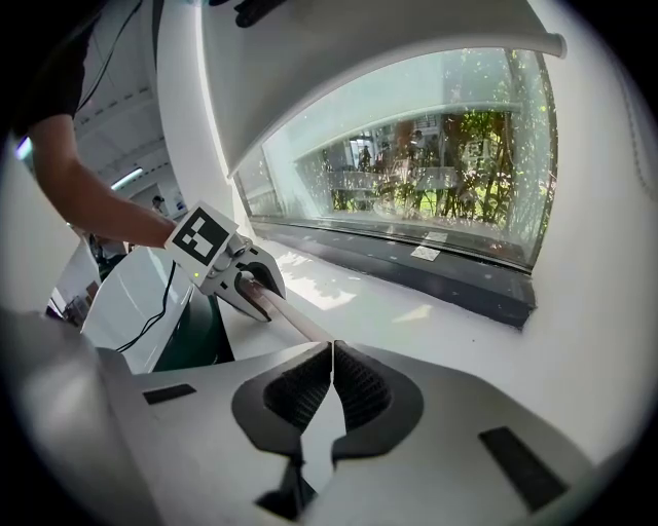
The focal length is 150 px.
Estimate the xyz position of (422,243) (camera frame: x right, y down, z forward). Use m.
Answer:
(0.181, -0.037, 0.280)

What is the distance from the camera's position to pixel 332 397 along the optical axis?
145 millimetres

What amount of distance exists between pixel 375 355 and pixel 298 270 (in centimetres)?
34.0

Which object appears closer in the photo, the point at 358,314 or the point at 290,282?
the point at 358,314

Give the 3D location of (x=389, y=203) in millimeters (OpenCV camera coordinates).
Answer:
(155, -155, 380)

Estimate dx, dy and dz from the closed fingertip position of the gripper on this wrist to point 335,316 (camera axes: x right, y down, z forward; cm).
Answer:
(1.6, 3.6, 14.0)

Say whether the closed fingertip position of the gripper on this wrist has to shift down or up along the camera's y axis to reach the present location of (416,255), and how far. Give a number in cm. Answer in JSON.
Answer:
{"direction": "up", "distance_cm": 6.6}

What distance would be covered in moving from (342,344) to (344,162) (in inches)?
18.80

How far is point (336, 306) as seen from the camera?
26.5 centimetres

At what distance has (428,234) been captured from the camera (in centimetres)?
30.5

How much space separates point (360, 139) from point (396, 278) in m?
0.363

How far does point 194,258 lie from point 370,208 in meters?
0.421

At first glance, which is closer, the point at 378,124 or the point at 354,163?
the point at 378,124

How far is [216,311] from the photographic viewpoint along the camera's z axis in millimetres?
316

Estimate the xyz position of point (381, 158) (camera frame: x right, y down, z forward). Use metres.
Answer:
(0.128, -0.258, 0.333)

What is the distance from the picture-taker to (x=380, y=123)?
0.281m

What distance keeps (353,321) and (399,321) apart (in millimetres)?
70

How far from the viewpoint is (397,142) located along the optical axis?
285 millimetres

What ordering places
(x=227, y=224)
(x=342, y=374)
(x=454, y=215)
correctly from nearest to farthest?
(x=342, y=374) → (x=227, y=224) → (x=454, y=215)

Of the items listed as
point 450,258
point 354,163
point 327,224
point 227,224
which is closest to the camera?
point 227,224

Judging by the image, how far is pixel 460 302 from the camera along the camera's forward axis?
0.192 meters

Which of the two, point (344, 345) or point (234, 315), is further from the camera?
point (234, 315)

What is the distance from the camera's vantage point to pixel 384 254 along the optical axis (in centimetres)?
28.4

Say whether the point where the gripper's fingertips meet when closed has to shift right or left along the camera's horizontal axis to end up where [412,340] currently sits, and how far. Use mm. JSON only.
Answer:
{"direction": "right", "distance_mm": 116}

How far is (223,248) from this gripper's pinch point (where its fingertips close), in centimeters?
16.6

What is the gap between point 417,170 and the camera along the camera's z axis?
11.31 inches

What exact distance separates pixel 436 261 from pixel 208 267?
0.333 meters
